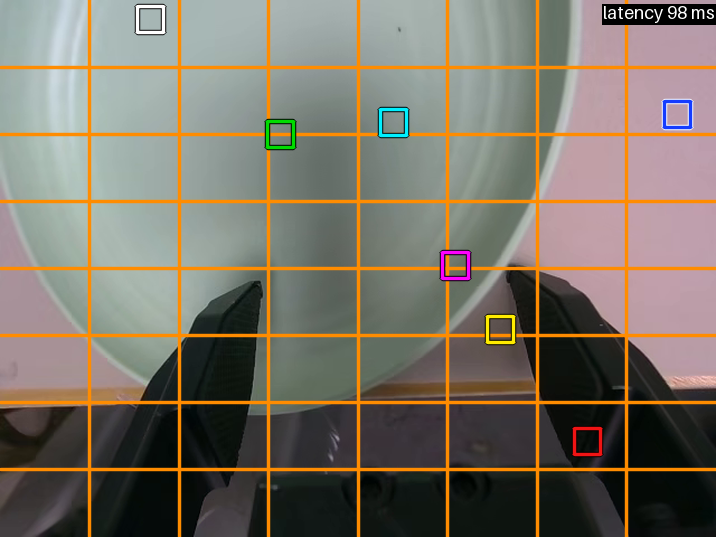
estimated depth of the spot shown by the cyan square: 13 cm.
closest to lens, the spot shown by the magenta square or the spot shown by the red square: The spot shown by the red square.
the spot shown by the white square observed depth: 15 cm.
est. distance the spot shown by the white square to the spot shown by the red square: 18 cm.
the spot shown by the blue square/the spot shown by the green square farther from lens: The spot shown by the green square.
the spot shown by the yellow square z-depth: 13 cm.
